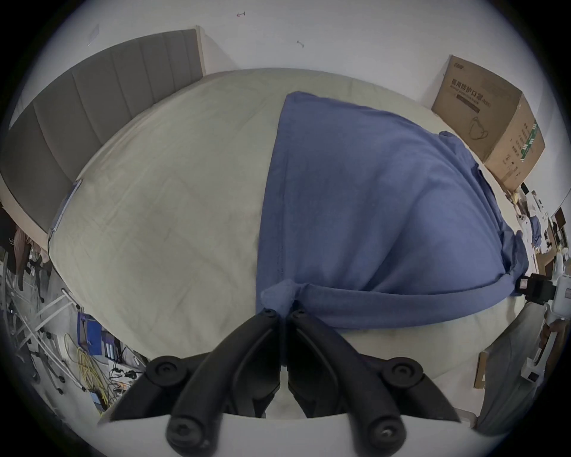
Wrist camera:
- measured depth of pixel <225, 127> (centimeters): 23.4
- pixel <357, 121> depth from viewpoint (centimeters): 25.9
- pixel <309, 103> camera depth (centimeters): 29.0
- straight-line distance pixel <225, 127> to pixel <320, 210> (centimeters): 21.3
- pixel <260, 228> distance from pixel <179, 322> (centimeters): 10.2
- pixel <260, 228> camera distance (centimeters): 14.2
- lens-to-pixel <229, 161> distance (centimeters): 18.5
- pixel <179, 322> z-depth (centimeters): 9.9
